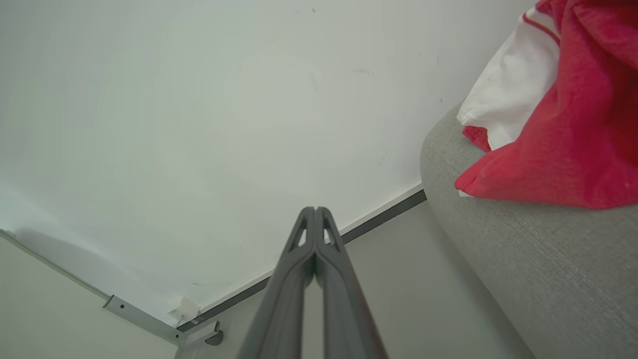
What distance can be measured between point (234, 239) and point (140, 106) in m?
0.464

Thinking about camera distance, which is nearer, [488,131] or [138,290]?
[488,131]

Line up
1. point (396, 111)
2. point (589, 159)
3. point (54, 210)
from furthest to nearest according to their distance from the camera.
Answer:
1. point (54, 210)
2. point (396, 111)
3. point (589, 159)

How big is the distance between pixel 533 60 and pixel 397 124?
1.419 ft

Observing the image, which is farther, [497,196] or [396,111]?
[396,111]

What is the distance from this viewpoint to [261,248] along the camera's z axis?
85.3cm

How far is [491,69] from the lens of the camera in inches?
10.00

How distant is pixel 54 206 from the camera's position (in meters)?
0.735

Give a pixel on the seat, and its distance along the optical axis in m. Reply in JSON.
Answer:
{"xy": [538, 269], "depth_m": 0.200}

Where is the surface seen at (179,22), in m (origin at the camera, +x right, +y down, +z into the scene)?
(-0.299, -0.379, 0.503)

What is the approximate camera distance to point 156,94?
57.8 cm

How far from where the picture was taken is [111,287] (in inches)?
36.69

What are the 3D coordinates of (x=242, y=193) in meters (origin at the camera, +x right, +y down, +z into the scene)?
(-0.229, -0.018, 0.733)

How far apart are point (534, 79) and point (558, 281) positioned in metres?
0.175

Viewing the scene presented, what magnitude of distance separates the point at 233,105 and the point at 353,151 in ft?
1.089

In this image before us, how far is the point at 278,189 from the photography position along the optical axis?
2.394ft

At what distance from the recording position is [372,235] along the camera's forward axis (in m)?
0.809

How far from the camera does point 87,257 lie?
2.804 ft
